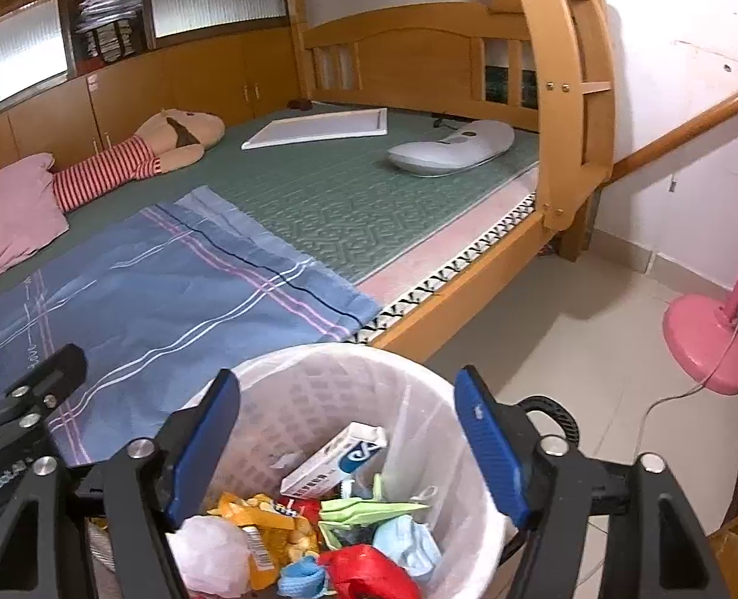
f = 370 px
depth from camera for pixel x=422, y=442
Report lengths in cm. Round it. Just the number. 29
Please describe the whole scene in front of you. I'm looking into a white bin with a clear liner that holds colourful wrappers, a small carton and other rubbish. Behind it is a wooden bed covered with a green mat and a blue cloth, with a striped stuffed toy lying on it. A pale tiled floor and part of a pink object with a cord are on the right.
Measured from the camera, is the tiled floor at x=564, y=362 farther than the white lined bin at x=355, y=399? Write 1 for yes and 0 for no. 1
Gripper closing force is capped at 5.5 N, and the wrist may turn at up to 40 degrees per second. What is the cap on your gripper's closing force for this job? My gripper's closing force is capped at 5.5 N.
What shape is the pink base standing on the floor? Round, like a disc
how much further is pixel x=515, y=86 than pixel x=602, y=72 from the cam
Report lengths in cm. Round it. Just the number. 29
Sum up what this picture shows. A two-fingered gripper is held over a bin of rubbish beside a wooden bed in a bedroom.
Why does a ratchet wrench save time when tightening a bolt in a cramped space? It turns the bolt in one direction and swings back freely, so it needn't be lifted off and refitted after each stroke.
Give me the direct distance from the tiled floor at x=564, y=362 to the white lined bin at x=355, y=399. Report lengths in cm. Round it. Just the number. 67
